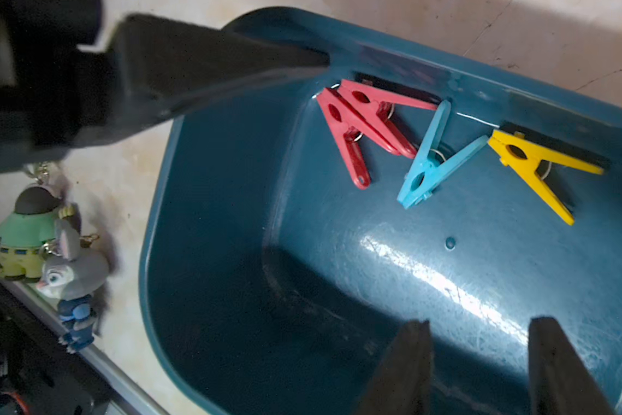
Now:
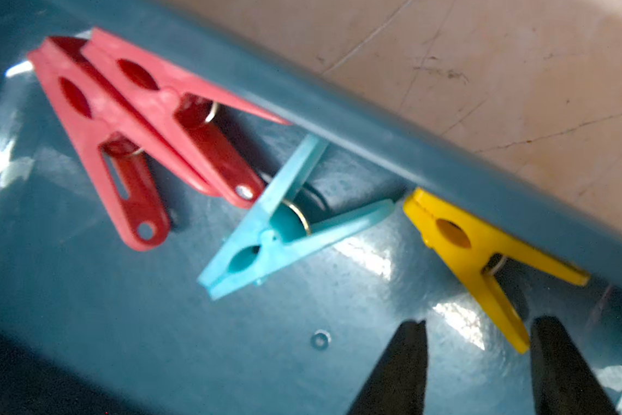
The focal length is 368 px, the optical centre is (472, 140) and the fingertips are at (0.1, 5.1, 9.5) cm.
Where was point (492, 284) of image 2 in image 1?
[544, 185]
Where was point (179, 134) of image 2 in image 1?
[379, 122]
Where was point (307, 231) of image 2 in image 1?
[445, 161]
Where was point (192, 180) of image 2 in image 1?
[386, 146]
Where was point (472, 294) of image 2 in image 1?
[534, 190]
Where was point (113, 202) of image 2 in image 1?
[349, 163]
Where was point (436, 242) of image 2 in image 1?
[508, 159]
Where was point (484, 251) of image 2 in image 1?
[535, 159]
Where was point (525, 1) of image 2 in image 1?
[546, 19]
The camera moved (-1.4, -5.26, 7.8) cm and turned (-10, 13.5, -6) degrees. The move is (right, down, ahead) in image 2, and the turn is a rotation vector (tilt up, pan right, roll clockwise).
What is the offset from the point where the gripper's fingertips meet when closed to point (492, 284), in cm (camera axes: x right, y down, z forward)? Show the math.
Match in image 1: (544, 185)
Lens distortion: small
With the camera's turn undone = (544, 185) rotated by (10, -13.5, 6) degrees = (455, 123)
Shift in y = 123 - 284 = -161 px
Pixels from centre = 123 - 140 = -17 px
Depth = (focal length × move down - pixels from centre × move ahead) / shift = (368 × (-5.26) - (-17) × 7.8) / (-161) = (-1935.68 - (-132.6)) / (-161) = -1803.08 / (-161) = 11.2 cm
Right of the camera ≈ 0.6 cm
Down from the camera ≈ 4.1 cm
Offset = (right, down, depth) - fingertips = (0.6, 4.1, 11.2) - (0.1, 5.1, 9.5) = (0.5, -1.0, 1.7) cm
Would the fingertips close on that exact spot? no
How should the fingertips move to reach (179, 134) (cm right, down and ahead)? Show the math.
Match in image 1: (379, 122)
Lens distortion: small
With the camera's turn undone = (379, 122) rotated by (10, -13.5, 6) degrees = (281, 35)
Shift in x = 281 - 179 = 102 px
Pixels from centre = 281 - 472 = -191 px
Depth = (focal length × move right - pixels from centre × move ahead) / shift = (368 × (-1.4) - (-191) × 7.8) / 102 = (-515.2 - (-1489.8)) / 102 = 974.6 / 102 = 9.6 cm
Right of the camera = (x - centre x) × depth / focal length = (179 - 472) × 9.6 / 368 = -7.6 cm
Down from the camera = (y - centre y) × depth / focal length = (134 - 140) × 9.6 / 368 = -0.2 cm
Offset = (right, down, depth) - fingertips = (-7.6, -0.2, 9.6) - (0.1, 5.1, 9.5) = (-7.7, -5.3, 0.1) cm
Would the fingertips close on that exact spot? no
